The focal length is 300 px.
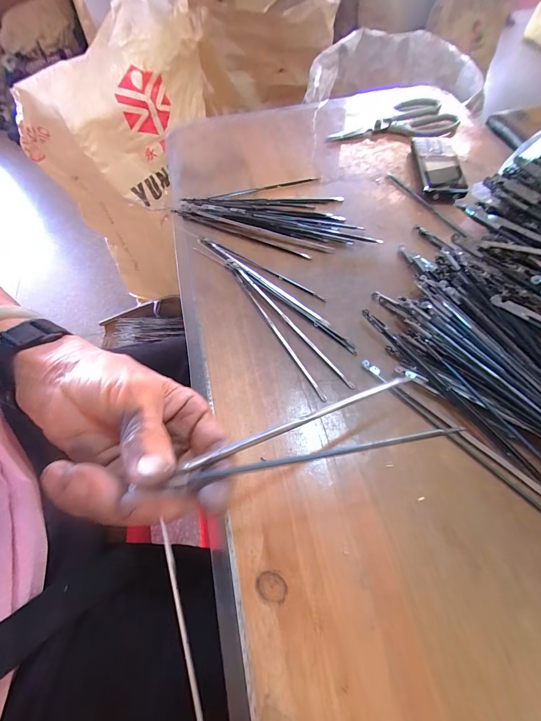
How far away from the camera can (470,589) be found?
195mm

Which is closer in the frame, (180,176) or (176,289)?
(180,176)

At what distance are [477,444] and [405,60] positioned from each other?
0.925 meters

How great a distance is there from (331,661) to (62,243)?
4.921ft

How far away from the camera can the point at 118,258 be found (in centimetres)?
93.6

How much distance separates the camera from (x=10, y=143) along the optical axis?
1.607 m

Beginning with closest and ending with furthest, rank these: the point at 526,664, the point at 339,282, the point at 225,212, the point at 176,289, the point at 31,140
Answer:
the point at 526,664 < the point at 339,282 < the point at 225,212 < the point at 31,140 < the point at 176,289

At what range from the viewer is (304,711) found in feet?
0.565

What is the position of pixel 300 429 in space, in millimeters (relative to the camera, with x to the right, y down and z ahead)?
(25, 56, 244)

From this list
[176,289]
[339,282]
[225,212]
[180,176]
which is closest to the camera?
[339,282]

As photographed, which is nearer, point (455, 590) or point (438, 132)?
point (455, 590)

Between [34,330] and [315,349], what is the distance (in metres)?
0.218

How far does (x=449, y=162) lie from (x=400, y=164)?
3.07 inches

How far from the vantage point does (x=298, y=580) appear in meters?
0.201

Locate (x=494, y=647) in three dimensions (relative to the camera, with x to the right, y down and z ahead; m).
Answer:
(0.135, 0.173, 0.182)

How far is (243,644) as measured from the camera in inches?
7.31

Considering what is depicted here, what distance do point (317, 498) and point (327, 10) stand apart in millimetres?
965

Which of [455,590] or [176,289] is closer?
[455,590]

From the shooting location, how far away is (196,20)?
63.4cm

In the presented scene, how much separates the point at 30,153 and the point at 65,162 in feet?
0.211

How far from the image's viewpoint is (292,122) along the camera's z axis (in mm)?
483

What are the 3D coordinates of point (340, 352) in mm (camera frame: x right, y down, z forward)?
(66, -7, 281)

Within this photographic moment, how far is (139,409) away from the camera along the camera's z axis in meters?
0.159
